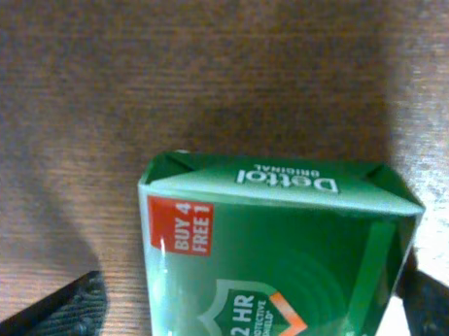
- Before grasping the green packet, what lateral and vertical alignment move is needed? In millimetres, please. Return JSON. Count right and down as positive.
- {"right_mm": 6, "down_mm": -36}
